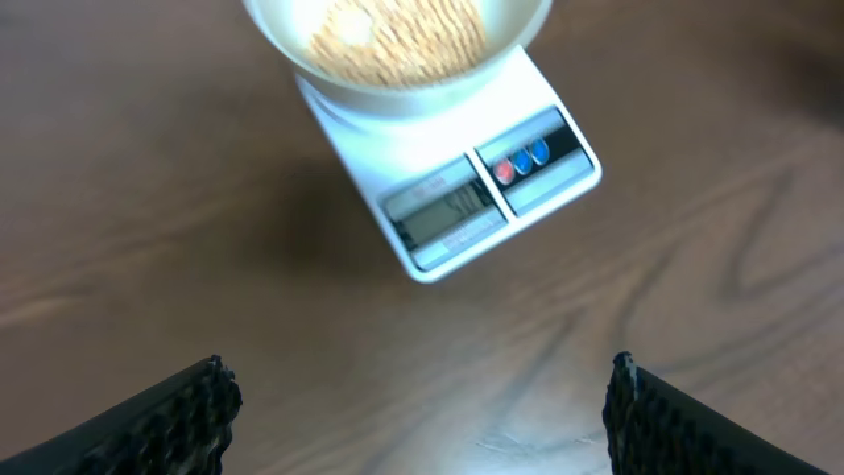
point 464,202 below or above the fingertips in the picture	Above.
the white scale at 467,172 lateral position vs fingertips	2.8 centimetres right.
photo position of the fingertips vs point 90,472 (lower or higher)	Higher.
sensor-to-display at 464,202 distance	28.6 centimetres.
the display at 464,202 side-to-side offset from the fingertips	2.6 centimetres right.
